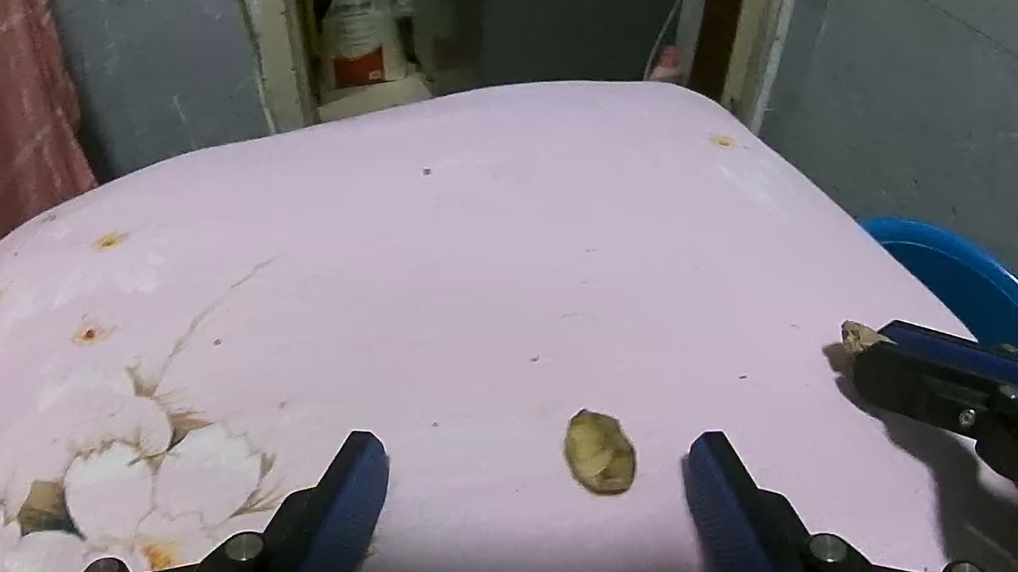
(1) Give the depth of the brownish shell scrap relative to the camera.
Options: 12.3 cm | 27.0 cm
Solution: 12.3 cm
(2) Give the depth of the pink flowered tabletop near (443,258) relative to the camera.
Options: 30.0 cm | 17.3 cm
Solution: 17.3 cm
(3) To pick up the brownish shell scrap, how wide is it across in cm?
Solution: 1.8 cm
